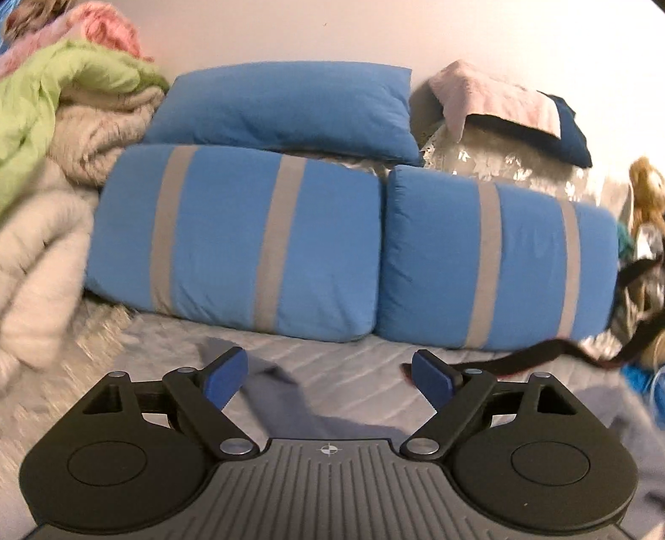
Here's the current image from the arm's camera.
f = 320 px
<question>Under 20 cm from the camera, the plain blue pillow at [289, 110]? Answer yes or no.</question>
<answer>no</answer>
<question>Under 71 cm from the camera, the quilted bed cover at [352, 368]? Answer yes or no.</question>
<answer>yes</answer>
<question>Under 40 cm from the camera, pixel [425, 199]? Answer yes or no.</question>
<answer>no</answer>
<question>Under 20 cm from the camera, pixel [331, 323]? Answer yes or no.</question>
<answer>no</answer>
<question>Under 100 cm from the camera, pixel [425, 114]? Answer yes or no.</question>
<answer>yes</answer>
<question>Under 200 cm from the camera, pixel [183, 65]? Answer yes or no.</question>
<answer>yes</answer>
